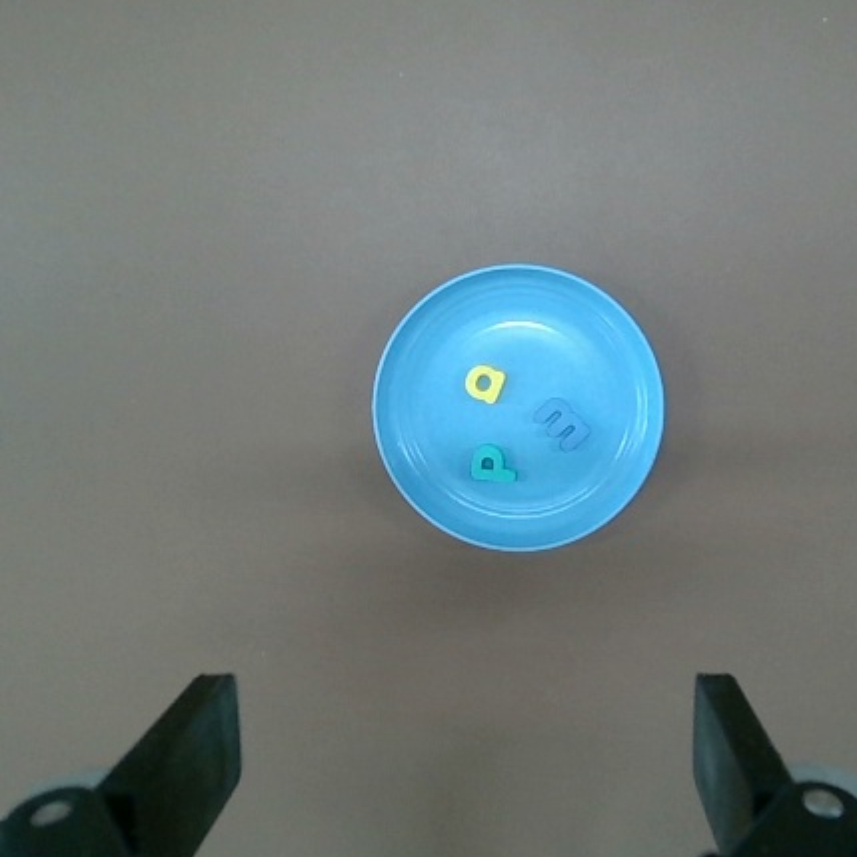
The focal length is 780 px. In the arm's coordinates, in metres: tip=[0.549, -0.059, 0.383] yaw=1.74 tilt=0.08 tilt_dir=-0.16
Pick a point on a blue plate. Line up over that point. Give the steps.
Blue plate: at (518, 384)
Spot straight below the gripper: (518, 394)
Gap right in the image ≈ 0.001 m
Gap up in the image ≈ 0.007 m
Image right, in the arm's axes = (cos(yaw), sin(yaw)) = (cos(1.74), sin(1.74)) = (-0.168, 0.986)
Image up, in the arm's axes = (-sin(yaw), cos(yaw)) = (-0.986, -0.168)
Move = gap right · image right + gap up · image up = 0.001 · (-0.168, 0.986) + 0.007 · (-0.986, -0.168) = (-0.007, 0.000) m
Target = tip + move = (0.549, -0.059) + (-0.007, 0.000) = (0.542, -0.059) m
Distance to move = √((-0.007)² + 0.000²) = 0.007 m
Lined up before moving (within 0.02 m)? 0.007 < 0.02, so yes
